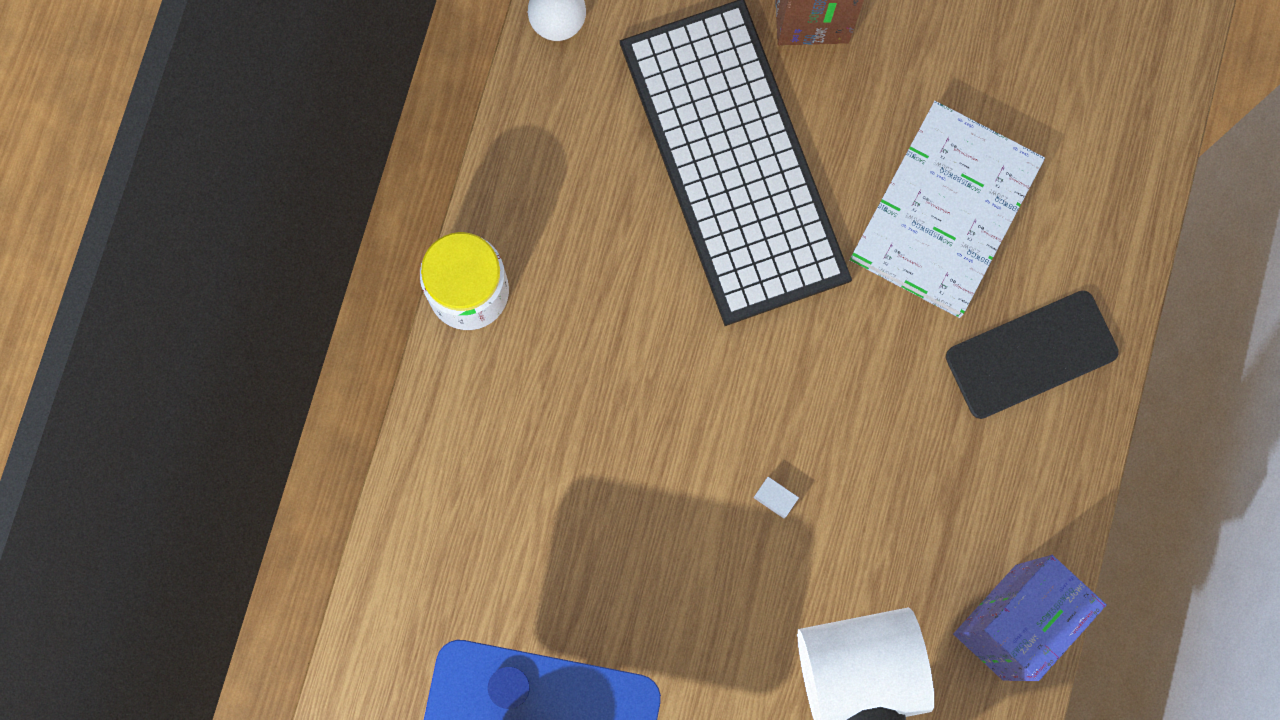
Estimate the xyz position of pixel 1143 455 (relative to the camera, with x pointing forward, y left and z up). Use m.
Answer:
(2.280, -0.607, -0.115)

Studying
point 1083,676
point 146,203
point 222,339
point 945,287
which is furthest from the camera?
point 1083,676

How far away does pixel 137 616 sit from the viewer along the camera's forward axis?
190.8 centimetres

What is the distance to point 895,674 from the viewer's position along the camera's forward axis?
4.025 ft

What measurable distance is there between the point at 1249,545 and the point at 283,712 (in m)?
1.234

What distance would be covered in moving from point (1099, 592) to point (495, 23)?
1085 millimetres

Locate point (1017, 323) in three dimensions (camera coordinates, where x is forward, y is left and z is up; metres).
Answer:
(1.816, -0.362, 0.035)

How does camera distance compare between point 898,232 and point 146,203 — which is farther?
point 898,232

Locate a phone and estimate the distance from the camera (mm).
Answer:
[1031,354], 1812 mm

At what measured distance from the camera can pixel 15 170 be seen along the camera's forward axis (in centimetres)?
251.9

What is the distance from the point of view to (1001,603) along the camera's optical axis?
5.445ft

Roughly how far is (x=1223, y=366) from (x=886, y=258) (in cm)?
46.2

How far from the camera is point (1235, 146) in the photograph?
2.249 metres

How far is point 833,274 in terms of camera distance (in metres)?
1.814

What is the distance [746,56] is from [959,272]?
0.970ft

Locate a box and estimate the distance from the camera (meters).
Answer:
(1030, 619), 1.623 meters

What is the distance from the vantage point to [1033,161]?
1829 mm

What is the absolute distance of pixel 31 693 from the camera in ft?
5.358

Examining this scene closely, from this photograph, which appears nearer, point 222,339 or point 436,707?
point 436,707
